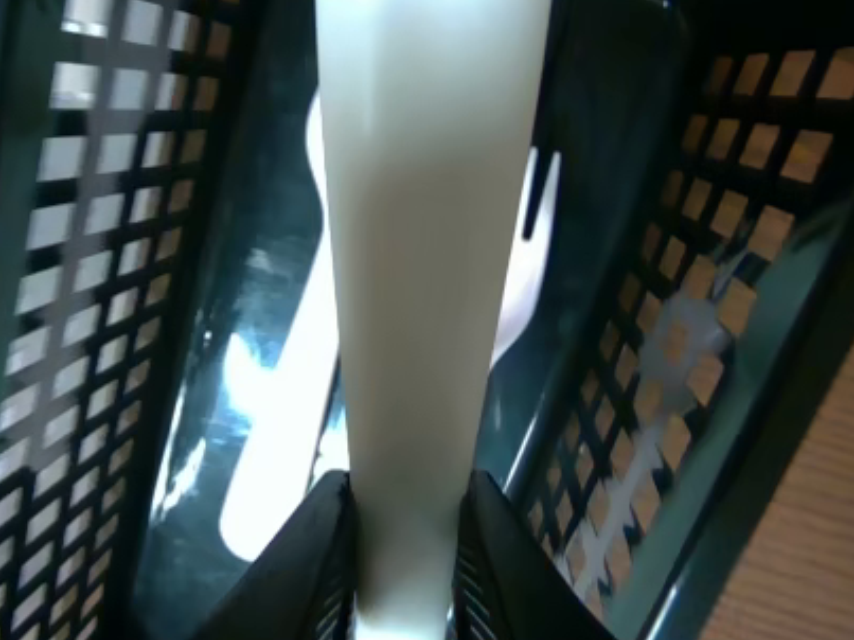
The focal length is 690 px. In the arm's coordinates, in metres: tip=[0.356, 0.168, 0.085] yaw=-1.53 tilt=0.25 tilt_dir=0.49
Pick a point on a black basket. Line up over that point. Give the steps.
Black basket: at (783, 26)
Going straight down, the gripper lands at: (401, 523)
Error right in the picture ≈ 0.060 m
Error up in the picture ≈ 0.071 m
Picture right, in the arm's axes = (cos(yaw), sin(yaw)) = (cos(-1.53), sin(-1.53)) = (0.041, -0.999)
Picture up, in the arm's axes = (-sin(yaw), cos(yaw)) = (0.999, 0.041)
Move = error right × picture right + error up × picture up = 0.060 × (0.041, -0.999) + 0.071 × (0.999, 0.041) = (0.073, -0.057) m
Goal = tip + move = (0.356, 0.168) + (0.073, -0.057) = (0.429, 0.111) m
Distance to move = √(0.073² + (-0.057)²) = 0.093 m
Lined up already (within 0.02 m)? 0.093 ≥ 0.02, so no
